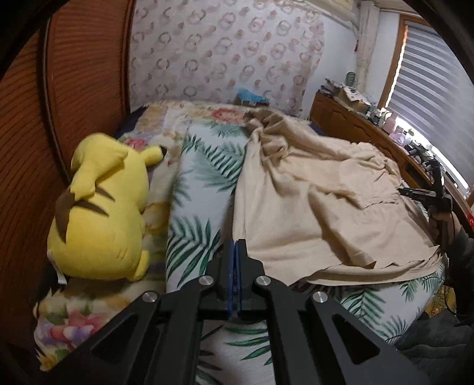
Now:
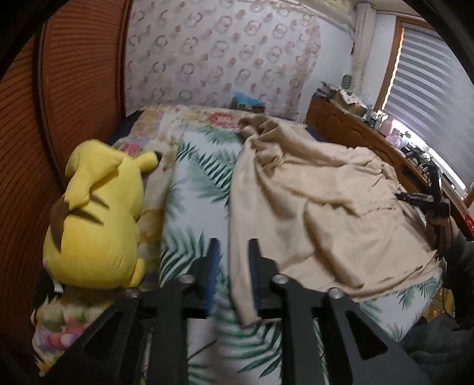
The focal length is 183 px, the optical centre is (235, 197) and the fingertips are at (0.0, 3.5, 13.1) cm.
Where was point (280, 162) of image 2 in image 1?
[285, 153]
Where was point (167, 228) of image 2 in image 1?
[174, 216]
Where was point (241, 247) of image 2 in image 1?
[249, 232]
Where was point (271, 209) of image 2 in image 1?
[278, 197]
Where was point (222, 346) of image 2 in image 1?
[226, 332]
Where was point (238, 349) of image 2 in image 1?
[243, 335]
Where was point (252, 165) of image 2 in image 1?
[258, 156]
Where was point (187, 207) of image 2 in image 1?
[194, 196]
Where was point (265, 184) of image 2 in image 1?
[271, 174]
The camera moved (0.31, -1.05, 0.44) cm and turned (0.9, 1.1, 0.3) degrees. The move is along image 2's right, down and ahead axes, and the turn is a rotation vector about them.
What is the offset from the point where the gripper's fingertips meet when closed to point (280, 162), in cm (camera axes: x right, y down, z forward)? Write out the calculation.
In image 1: (285, 153)
Lens distortion: small
Without the rotation = (285, 153) rotated by (-0.9, -1.1, -0.3) degrees = (281, 156)
Parallax in y = 156 − 162 = -6 px, too small to triangulate
Depth ≈ 31.8 cm
Right of the camera ≈ 8.0 cm
Down from the camera ≈ -6.2 cm
Offset = (right, down, depth) − fingertips = (8.0, -6.2, 31.8) − (0.0, 3.5, 13.1) = (8.0, -9.7, 18.7) cm
If I closed now, would that point be between the fingertips? no
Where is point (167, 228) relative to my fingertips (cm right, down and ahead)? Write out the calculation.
In image 1: (174, 216)
Lens distortion: small
Without the rotation = (174, 216) rotated by (-0.9, -1.1, -0.3) degrees = (170, 219)
Parallax in y = 219 − 228 = -9 px, too small to triangulate
Depth ≈ 19.3 cm
Right of the camera ≈ -7.7 cm
Down from the camera ≈ 3.5 cm
Offset = (right, down, depth) − fingertips = (-7.7, 3.5, 19.3) − (0.0, 3.5, 13.1) = (-7.7, 0.0, 6.2) cm
If I closed now, would that point be between the fingertips? no
